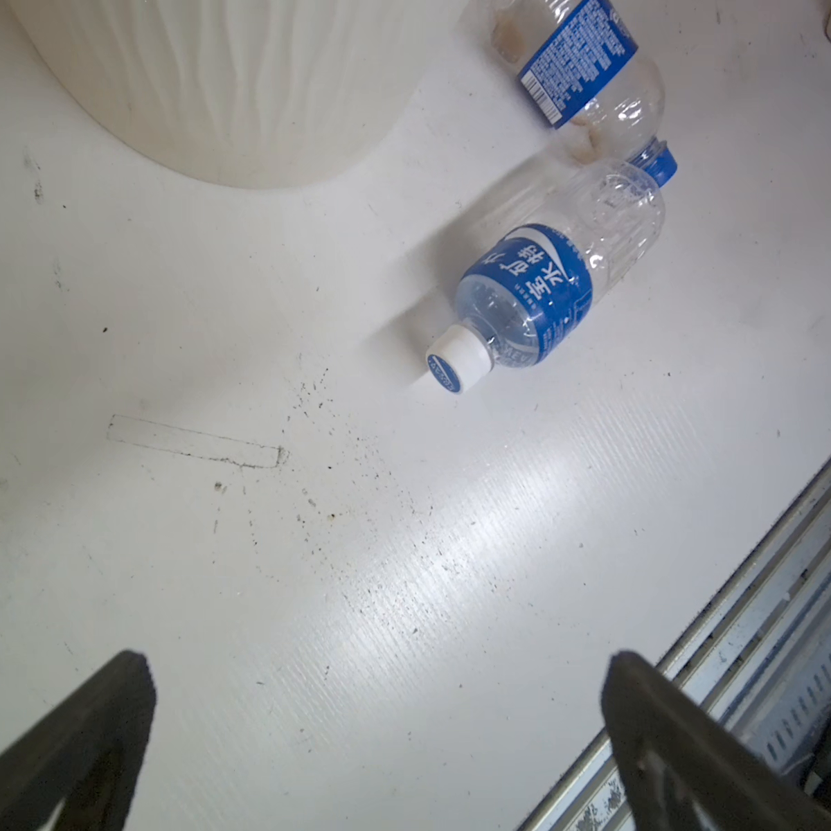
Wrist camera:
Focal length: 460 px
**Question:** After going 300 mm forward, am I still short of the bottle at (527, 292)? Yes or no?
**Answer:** No

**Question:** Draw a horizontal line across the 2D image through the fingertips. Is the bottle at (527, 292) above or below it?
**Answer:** Above

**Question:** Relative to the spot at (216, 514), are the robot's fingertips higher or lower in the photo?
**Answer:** Lower

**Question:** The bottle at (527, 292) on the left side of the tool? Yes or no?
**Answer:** No

